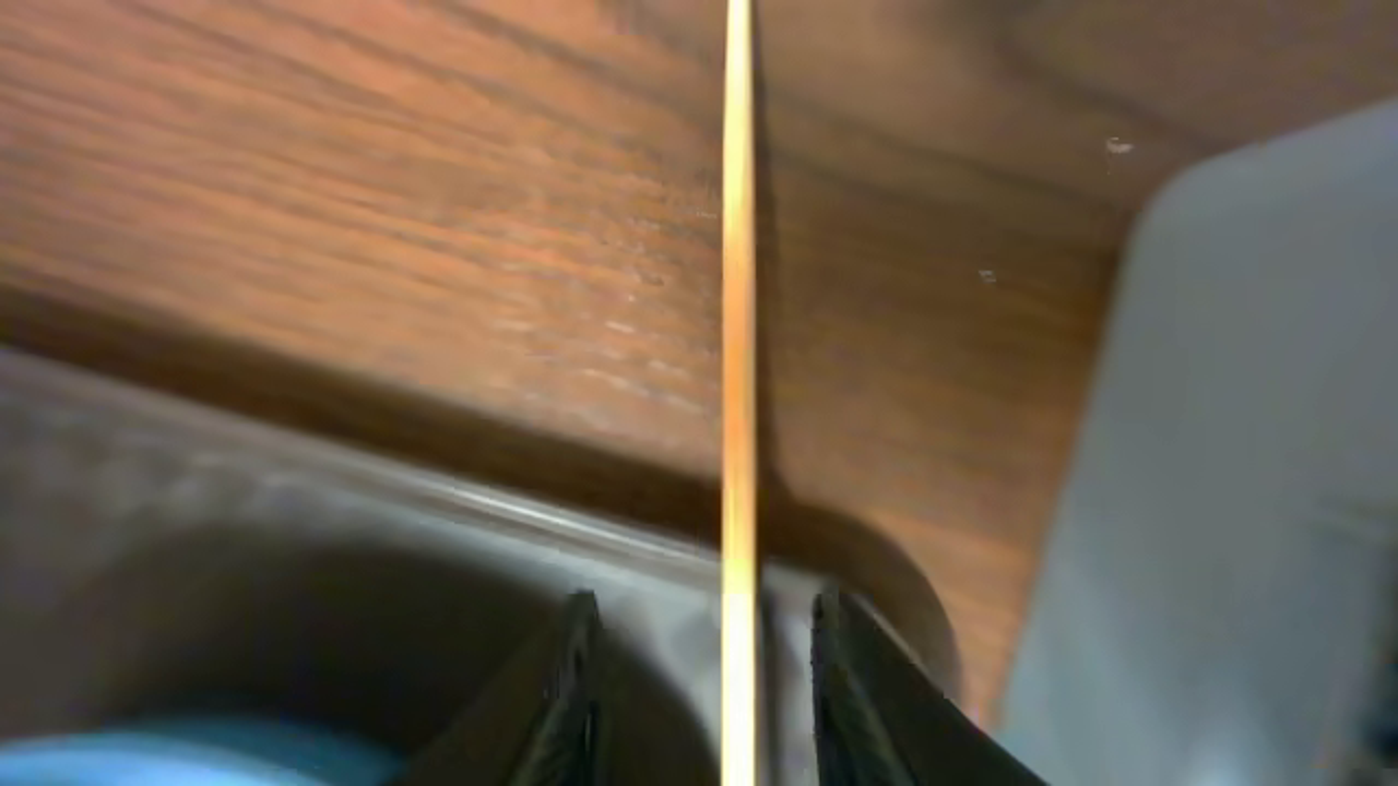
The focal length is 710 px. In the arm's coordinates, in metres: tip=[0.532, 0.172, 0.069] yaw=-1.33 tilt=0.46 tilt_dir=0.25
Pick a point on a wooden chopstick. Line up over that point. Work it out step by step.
Wooden chopstick: pixel (739, 328)
Spot straight below the gripper: (695, 550)
Offset right in the picture: about 0.010 m
Offset up in the picture: about 0.052 m
Picture right, in the arm's axes = (cos(yaw), sin(yaw)) = (cos(-1.33), sin(-1.33)) = (0.238, -0.971)
Picture up, in the arm's axes = (-sin(yaw), cos(yaw)) = (0.971, 0.238)
Move = offset right * picture right + offset up * picture up = 0.010 * (0.238, -0.971) + 0.052 * (0.971, 0.238) = (0.053, 0.003) m
Target = tip + move = (0.532, 0.172) + (0.053, 0.003) = (0.585, 0.175) m
Length of the move = sqrt(0.053^2 + 0.003^2) = 0.053 m
Lined up before moving (within 0.02 m)? 0.053 >= 0.02, so no
